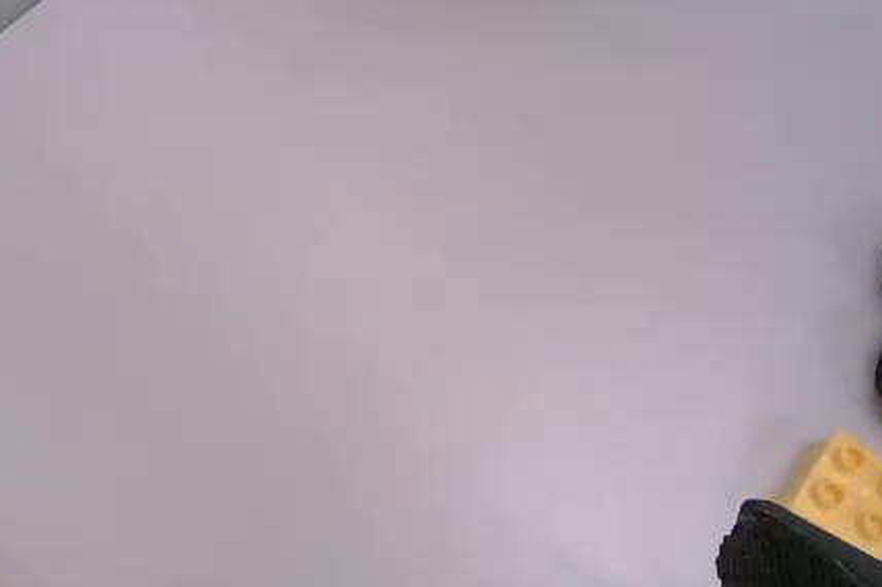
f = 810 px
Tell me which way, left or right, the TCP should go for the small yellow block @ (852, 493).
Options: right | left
right

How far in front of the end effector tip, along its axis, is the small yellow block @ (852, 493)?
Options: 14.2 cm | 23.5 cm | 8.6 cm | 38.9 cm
14.2 cm

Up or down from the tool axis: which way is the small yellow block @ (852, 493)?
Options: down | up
down

